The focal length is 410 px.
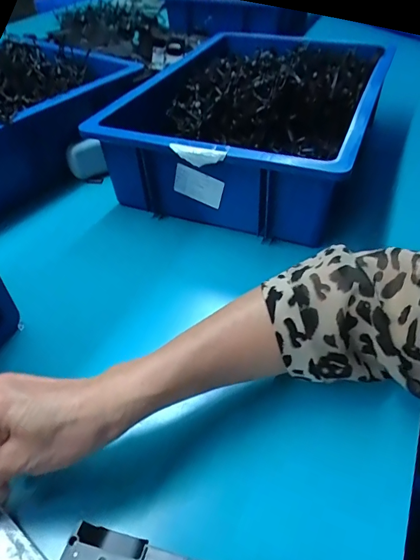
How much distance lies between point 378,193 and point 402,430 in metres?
0.883

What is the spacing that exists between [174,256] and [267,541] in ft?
1.163

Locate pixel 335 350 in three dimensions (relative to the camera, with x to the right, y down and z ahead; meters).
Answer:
(0.088, 0.049, 0.287)

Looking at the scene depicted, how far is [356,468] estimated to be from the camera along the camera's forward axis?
32.2 cm

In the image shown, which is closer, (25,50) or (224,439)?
(224,439)

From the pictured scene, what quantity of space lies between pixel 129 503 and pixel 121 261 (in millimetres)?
339

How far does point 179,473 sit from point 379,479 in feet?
0.506

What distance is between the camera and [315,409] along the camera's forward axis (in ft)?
1.109

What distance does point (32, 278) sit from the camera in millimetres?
580

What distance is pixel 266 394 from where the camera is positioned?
1.123ft

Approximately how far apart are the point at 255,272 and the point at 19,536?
0.367m

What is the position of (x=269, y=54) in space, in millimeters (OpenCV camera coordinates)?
(97, -370, 674)

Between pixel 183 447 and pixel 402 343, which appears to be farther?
pixel 183 447

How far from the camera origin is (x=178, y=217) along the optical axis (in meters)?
0.528

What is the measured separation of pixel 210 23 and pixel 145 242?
2.536ft

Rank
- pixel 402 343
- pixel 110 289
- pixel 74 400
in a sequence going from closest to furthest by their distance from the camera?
pixel 74 400 < pixel 402 343 < pixel 110 289

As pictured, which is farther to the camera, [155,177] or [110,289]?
[110,289]

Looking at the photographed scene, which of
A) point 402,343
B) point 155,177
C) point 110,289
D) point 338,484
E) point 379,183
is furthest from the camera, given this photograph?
point 379,183

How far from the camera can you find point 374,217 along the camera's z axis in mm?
1207

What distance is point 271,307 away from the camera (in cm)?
29.1

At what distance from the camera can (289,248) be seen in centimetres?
49.3

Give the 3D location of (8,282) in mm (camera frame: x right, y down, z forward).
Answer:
(-281, 4, 575)

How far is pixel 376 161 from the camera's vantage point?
2.916 ft
